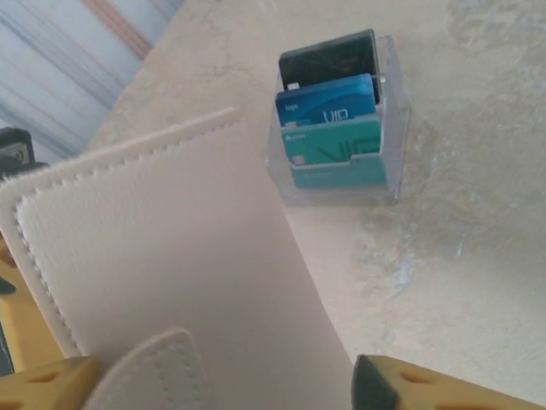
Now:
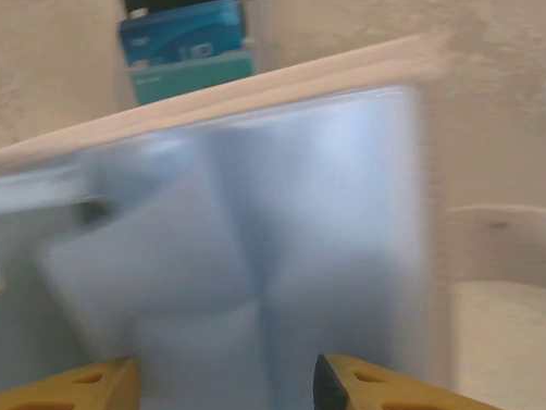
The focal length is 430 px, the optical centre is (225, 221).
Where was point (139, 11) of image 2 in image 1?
[293, 85]
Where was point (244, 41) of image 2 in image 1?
[376, 107]
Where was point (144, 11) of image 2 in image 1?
[297, 85]
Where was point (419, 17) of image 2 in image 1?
out of view
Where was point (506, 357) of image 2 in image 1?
out of view
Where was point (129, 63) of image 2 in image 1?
[282, 124]
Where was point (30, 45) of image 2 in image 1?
[210, 109]
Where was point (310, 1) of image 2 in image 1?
[444, 72]
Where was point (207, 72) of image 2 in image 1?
[342, 131]
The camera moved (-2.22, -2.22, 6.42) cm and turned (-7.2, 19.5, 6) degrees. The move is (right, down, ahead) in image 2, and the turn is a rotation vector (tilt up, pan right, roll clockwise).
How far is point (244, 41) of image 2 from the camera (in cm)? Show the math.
Match in image 1: (376, 107)
Lens distortion: small
With the camera's turn undone = (376, 107) rotated by (7.2, -19.5, -6) degrees = (212, 47)
Shift in x = 212 - 244 = -32 px
Pixels from centre = 212 - 225 = -13 px
Depth = (focal length * move right - pixels from centre * move ahead) / shift = (430 * (-2.22) - (-13) * 6.42) / (-32) = (-954.6 - (-83.46)) / (-32) = -871.14 / (-32) = 27.2 cm
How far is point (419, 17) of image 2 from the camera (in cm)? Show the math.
Match in image 1: out of view, so can't triangulate
Depth by eye: about 29.3 cm
